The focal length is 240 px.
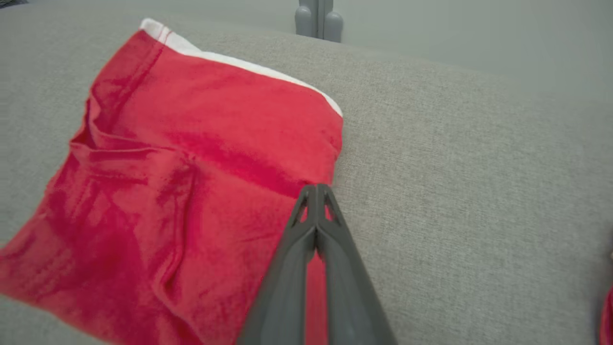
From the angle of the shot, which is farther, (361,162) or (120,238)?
(361,162)

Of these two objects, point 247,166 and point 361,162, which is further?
point 361,162

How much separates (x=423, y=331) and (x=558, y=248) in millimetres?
115

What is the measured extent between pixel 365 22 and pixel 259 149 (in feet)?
1.65

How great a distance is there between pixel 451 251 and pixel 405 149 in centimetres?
8.0

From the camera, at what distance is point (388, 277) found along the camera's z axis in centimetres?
14.6

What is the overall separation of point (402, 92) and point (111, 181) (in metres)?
0.24

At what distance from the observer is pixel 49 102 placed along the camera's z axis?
217 mm

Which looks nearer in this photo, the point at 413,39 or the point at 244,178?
the point at 244,178

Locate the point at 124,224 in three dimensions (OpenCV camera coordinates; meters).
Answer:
(-0.098, 0.029, 0.126)

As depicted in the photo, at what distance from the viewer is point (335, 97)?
0.713 ft

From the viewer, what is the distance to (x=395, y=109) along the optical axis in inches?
8.30

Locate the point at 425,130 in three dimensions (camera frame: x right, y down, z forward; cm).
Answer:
(10.2, -3.5, 19.9)

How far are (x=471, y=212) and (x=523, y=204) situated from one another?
43 mm

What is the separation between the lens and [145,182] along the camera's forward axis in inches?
4.93

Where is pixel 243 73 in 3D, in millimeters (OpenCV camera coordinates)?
(-43, -68, 164)

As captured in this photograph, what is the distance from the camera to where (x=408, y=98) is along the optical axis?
0.22m

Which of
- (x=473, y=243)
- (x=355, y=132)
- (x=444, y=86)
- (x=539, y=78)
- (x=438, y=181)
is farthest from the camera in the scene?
(x=539, y=78)

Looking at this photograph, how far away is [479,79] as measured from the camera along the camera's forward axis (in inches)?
9.55

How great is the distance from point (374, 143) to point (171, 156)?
0.473ft

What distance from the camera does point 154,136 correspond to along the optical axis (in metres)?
0.14

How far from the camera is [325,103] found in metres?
0.17

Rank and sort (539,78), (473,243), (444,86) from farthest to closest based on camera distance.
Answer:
(539,78), (444,86), (473,243)
